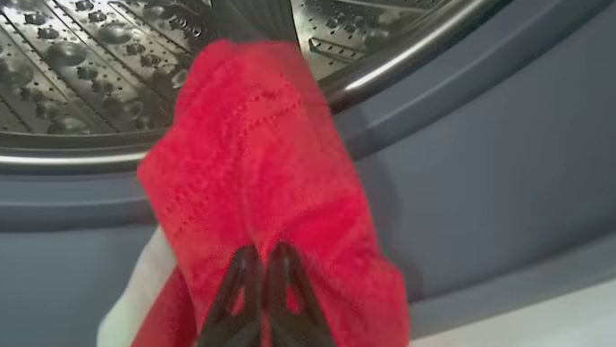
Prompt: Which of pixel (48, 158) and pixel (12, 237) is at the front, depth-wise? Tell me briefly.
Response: Comparing pixel (48, 158) and pixel (12, 237), the smaller distance from the camera belongs to pixel (12, 237).

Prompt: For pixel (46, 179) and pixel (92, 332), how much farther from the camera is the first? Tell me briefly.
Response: From the viewpoint, pixel (46, 179) is farther than pixel (92, 332) by approximately 2.9 cm.

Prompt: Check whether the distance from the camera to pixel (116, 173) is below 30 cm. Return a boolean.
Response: true

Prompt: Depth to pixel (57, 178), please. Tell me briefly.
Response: From the lens, pixel (57, 178) is about 16.0 cm away.

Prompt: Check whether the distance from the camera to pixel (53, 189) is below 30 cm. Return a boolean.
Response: true

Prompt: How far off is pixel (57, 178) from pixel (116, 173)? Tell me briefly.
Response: In the real scene, pixel (116, 173) and pixel (57, 178) are separated by 2.2 cm, point to point.

